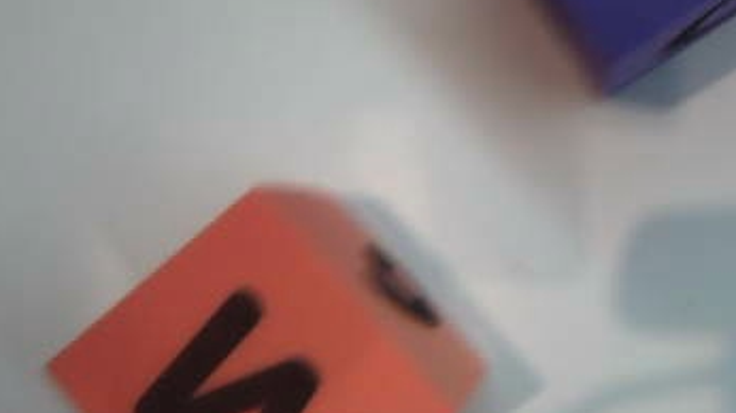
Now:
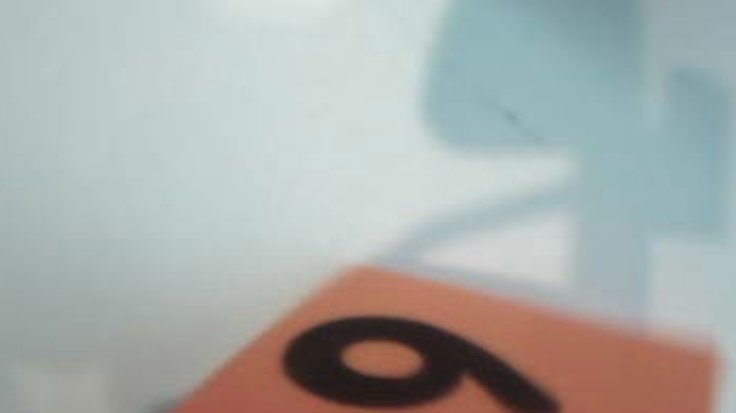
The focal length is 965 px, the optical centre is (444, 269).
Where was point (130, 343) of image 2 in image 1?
hidden
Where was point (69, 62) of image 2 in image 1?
[244, 183]
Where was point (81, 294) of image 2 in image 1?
hidden
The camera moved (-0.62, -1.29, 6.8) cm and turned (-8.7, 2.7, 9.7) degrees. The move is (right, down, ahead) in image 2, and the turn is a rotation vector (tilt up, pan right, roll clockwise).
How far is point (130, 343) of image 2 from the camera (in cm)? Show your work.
Match in image 1: hidden, so can't triangulate
Depth by eye ≈ 14.3 cm
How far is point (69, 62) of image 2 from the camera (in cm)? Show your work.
Match in image 1: (244, 183)
Lens distortion: small
Without the rotation = (244, 183) rotated by (8.7, -2.7, -9.7) degrees = (166, 72)
Parallax in x = 166 − 69 = 97 px
Pixels from centre = 166 − 444 = -278 px
Depth = (focal length × move right − pixels from centre × move ahead) ÷ parallax = (965 × (-0.62) − (-278) × 6.8) ÷ 97 = (-598.3 − (-1890.4)) ÷ 97 = 1292.1 ÷ 97 = 13.3 cm
